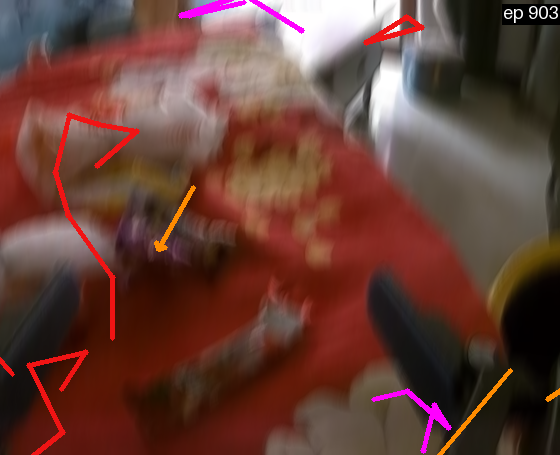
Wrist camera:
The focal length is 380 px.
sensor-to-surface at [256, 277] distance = 223 mm
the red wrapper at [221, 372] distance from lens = 163 mm
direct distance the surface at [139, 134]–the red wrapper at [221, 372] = 203 mm
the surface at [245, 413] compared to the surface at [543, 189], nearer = the surface at [245, 413]
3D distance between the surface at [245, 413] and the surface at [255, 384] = 16 mm
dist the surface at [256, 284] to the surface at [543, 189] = 1343 mm
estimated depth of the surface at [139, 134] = 279 mm
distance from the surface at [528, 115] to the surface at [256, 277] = 1802 mm
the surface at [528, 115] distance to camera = 1446 mm
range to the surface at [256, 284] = 220 mm
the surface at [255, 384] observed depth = 171 mm
